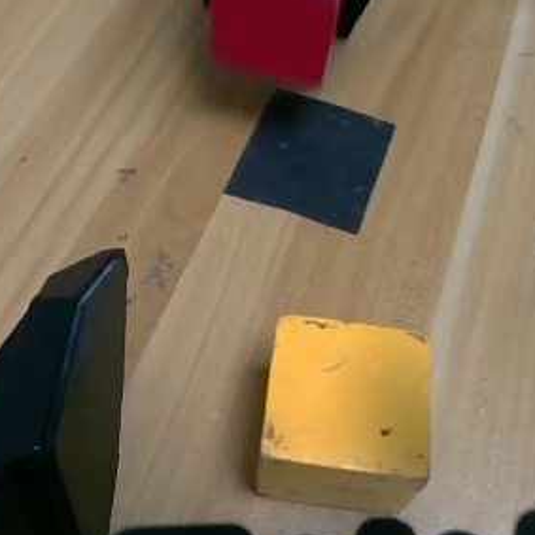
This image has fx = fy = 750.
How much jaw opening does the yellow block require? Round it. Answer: Around 4 cm across.
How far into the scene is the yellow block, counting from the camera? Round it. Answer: The yellow block sits about 18 cm away.
